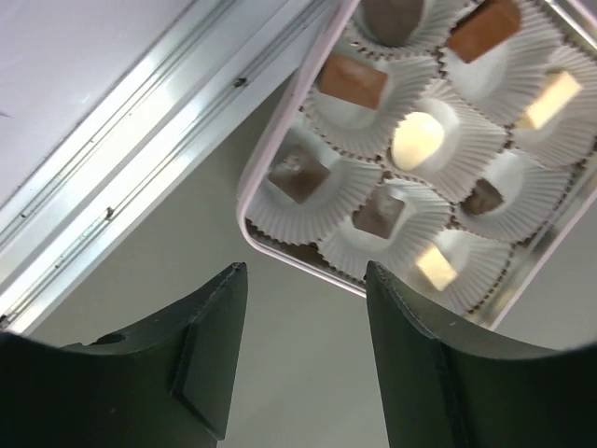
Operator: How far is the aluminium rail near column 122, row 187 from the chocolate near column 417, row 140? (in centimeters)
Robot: about 18.7cm
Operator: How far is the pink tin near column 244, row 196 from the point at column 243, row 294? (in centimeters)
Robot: about 6.3cm
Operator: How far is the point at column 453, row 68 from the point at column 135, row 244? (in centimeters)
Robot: about 22.8cm
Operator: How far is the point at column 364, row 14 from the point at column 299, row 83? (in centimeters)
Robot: about 6.4cm
